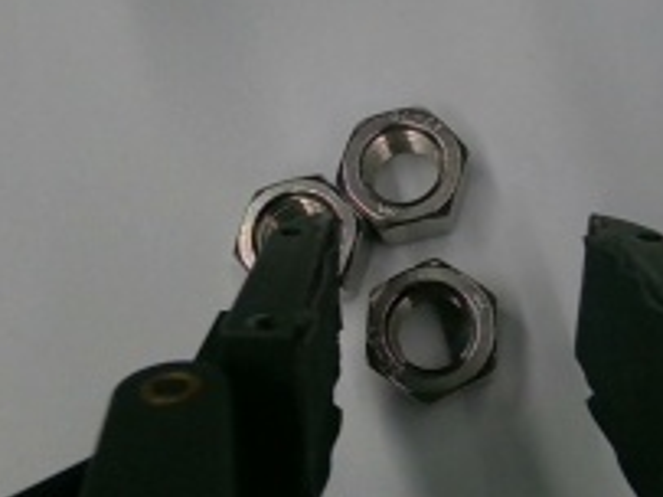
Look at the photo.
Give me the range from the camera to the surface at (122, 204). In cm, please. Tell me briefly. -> Close to 14.4 cm.
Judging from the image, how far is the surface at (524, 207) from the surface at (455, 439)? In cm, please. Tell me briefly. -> Straight line: 4.2 cm.
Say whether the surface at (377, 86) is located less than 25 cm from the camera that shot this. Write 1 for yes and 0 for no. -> 1
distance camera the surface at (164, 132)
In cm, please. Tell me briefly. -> Depth: 14.6 cm.
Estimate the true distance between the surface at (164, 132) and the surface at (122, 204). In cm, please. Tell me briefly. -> About 1.7 cm, straight-line.
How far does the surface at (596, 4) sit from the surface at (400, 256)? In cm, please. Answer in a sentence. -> That's roughly 6.3 cm.
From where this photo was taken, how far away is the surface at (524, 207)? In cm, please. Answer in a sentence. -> I'd estimate 12.6 cm.
